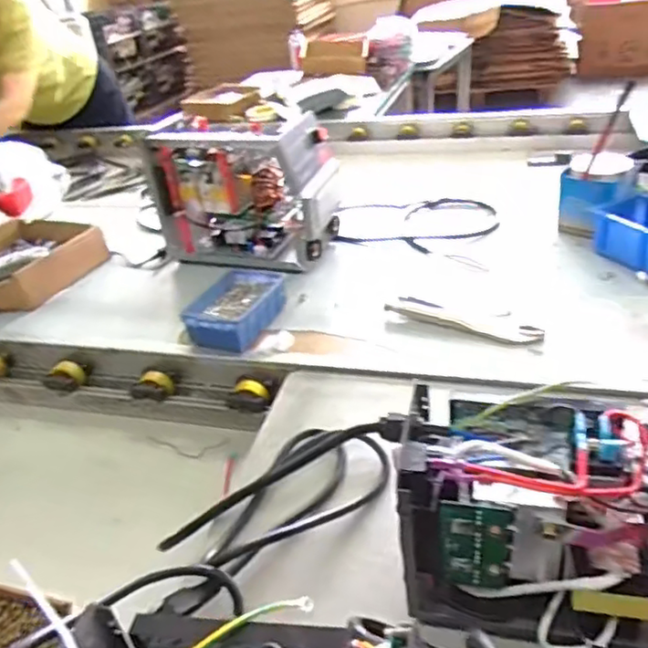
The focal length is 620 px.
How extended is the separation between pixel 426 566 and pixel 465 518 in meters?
0.067

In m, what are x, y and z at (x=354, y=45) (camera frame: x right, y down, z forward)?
(0.102, -0.928, 2.058)

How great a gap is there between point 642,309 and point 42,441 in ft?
2.746

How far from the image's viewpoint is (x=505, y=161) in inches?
60.79

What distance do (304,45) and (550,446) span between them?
1980 mm

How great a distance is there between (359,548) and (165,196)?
2.215 ft

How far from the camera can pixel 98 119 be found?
201.9cm

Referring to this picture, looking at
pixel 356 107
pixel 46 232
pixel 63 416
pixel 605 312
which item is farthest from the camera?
pixel 356 107

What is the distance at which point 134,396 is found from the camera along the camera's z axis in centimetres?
86.5

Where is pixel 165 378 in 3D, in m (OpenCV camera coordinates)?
(-0.225, 0.077, 0.877)

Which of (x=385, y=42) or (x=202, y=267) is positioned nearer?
(x=202, y=267)

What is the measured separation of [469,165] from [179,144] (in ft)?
2.585

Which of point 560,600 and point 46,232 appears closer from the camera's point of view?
point 560,600

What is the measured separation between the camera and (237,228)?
1.065 meters

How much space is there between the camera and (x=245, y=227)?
3.448 ft

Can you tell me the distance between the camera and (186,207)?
1.041 m

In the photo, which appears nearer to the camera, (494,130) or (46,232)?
(46,232)

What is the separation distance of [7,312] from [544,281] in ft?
2.831

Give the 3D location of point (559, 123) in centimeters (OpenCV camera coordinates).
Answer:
(61.0, -52.0, 160.4)

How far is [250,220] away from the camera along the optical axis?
1030 millimetres

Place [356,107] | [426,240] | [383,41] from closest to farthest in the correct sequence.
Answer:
[426,240] < [356,107] < [383,41]

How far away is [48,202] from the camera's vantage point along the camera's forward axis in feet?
4.533

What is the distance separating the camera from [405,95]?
2.356 m
